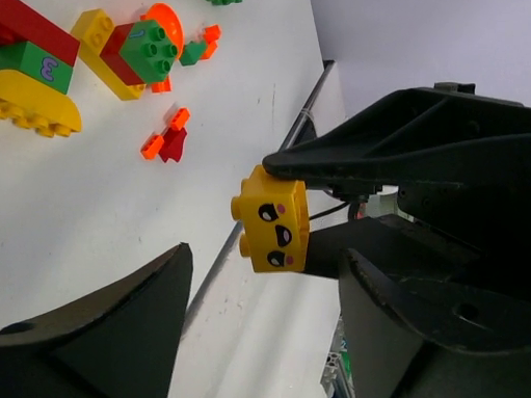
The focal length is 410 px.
Prompt: Exercise: find the lateral displacement from the fingertips to the yellow curved brick at (95, 26). Report lengths in cm. Round it.
Response: 13 cm to the left, more or less.

Prompt: Is the target, the green brick at (25, 57), left or right of where the fingers are?
Response: Going by the photo, left.

Prompt: From the tips of the fingers, how far forward along the approach axis is the green brick at (25, 57) in cm? Round it.
Response: I'd say 13 cm.

Prompt: The yellow arched lego at (272, 207) closer than 4 cm to the fingertips?
Response: yes

